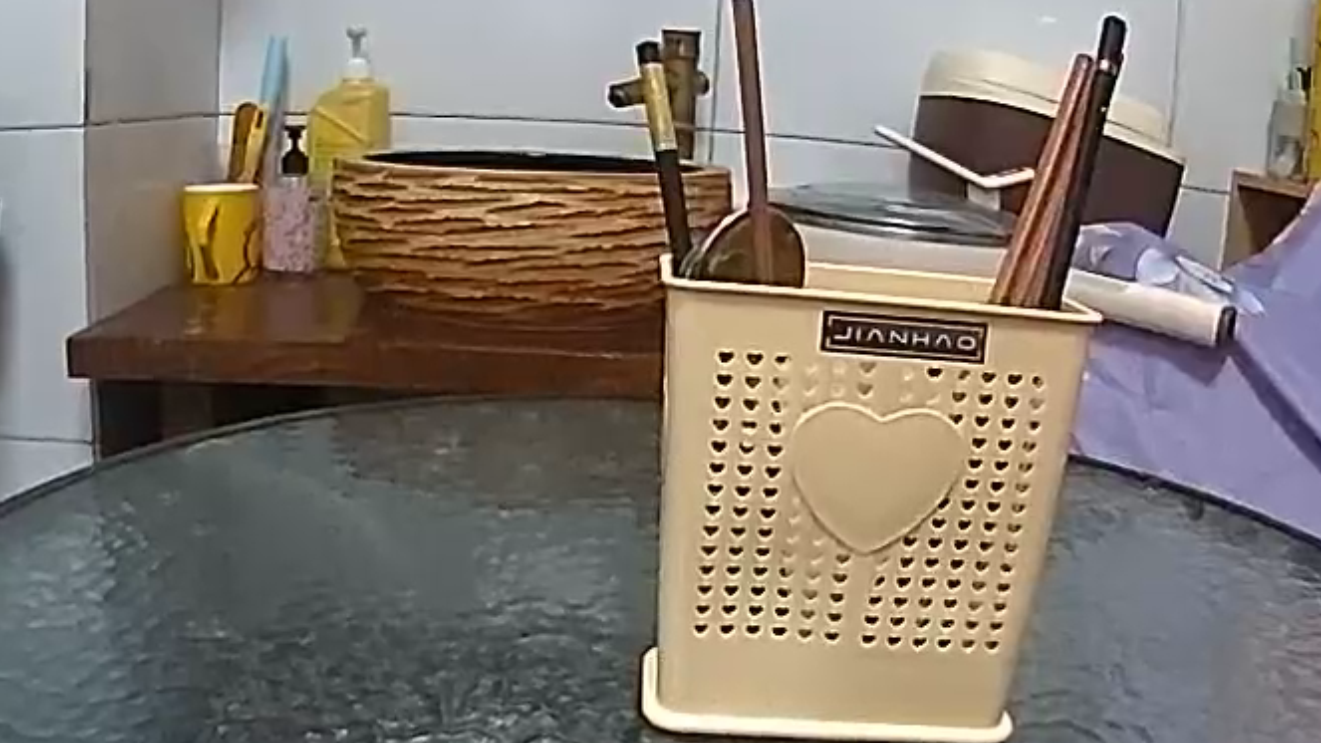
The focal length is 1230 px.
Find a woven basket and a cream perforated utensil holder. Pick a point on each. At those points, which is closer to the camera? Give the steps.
Woven basket: pixel (433, 230), depth ~ 103.2 cm
Cream perforated utensil holder: pixel (863, 437), depth ~ 37.7 cm
Depths: 37.7 < 103.2
Answer: cream perforated utensil holder
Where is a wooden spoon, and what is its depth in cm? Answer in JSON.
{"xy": [754, 247], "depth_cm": 40.4}
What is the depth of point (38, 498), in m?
0.614
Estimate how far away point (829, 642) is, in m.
0.404
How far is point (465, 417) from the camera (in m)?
0.810
